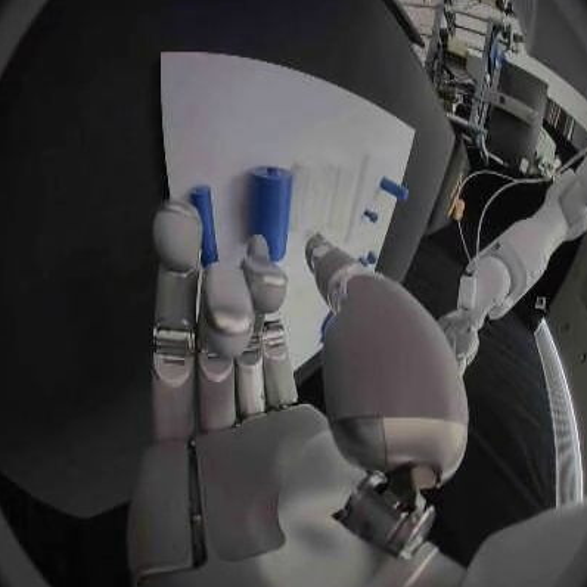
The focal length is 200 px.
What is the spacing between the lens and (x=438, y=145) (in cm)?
38.4

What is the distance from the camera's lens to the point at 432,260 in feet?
6.40

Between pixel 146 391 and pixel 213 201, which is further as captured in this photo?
pixel 146 391

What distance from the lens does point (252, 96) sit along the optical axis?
11.5cm

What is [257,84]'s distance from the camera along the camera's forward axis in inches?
4.39

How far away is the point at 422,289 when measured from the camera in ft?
5.37

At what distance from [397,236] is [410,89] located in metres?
0.28

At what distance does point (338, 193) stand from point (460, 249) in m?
2.79

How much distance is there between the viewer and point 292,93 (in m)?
0.13

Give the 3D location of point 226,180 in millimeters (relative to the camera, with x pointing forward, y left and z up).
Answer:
(135, 51, 68)

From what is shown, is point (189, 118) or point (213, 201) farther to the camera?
point (213, 201)

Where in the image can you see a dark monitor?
(516, 89)

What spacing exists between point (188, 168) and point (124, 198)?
0.152ft

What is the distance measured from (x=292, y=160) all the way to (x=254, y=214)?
5.5 cm

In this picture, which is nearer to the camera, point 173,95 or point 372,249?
point 173,95

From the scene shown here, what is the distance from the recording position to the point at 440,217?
122.5 cm

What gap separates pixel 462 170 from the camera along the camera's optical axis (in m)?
1.14

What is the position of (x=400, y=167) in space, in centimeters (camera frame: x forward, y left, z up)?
(29.1, -18.7, 17.8)
